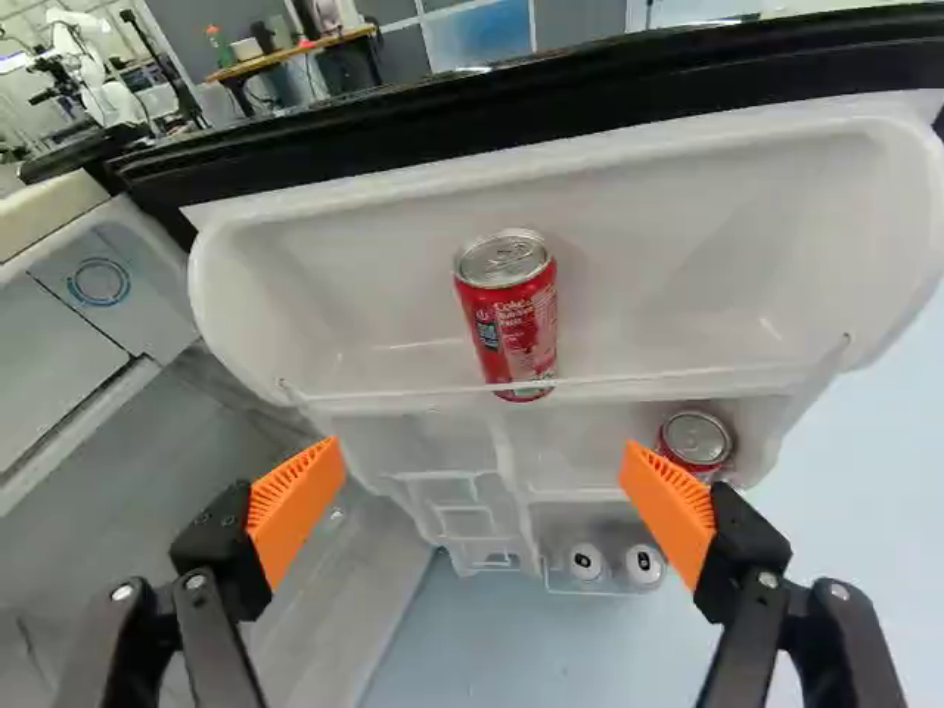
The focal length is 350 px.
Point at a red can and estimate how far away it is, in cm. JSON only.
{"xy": [506, 272], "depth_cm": 18.1}
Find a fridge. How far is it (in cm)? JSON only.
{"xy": [729, 188], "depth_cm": 18.9}
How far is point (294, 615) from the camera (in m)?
0.70
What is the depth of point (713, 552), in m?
0.11
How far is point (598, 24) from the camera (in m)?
2.73
